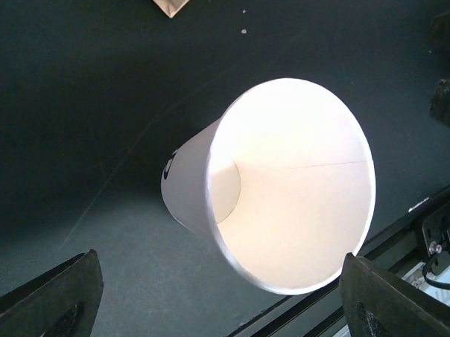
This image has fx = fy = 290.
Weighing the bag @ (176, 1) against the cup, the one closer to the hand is the cup.
